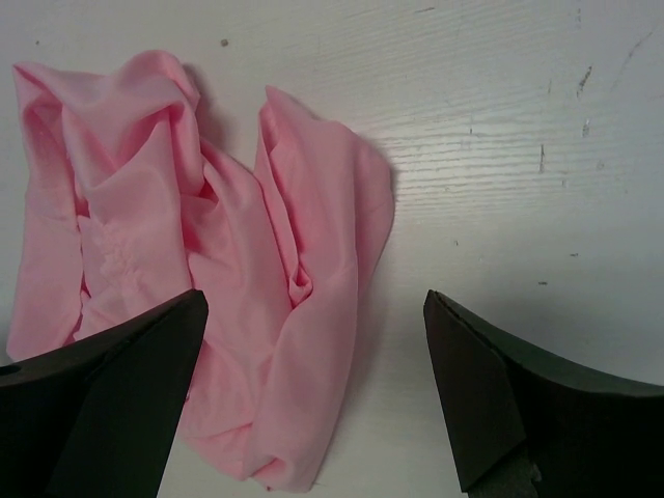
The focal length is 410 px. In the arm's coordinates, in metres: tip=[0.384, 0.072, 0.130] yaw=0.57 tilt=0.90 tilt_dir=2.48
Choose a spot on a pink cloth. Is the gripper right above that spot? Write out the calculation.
Pink cloth: pixel (143, 215)
Going straight down, the gripper lands at: (394, 272)
Offset right in the picture ≈ -0.155 m
Offset up in the picture ≈ 0.035 m
Picture right, in the arm's axes = (cos(yaw), sin(yaw)) = (cos(0.57), sin(0.57)) = (0.842, 0.540)
Picture up, in the arm's axes = (-sin(yaw), cos(yaw)) = (-0.540, 0.842)
Move = offset right × picture right + offset up × picture up = -0.155 × (0.842, 0.540) + 0.035 × (-0.540, 0.842) = (-0.149, -0.054) m
Target = tip + move = (0.384, 0.072) + (-0.149, -0.054) = (0.235, 0.018) m
Length of the move = √((-0.149)² + (-0.054)²) = 0.158 m
Lined up (within 0.02 m)? 0.158 ≥ 0.02, so no
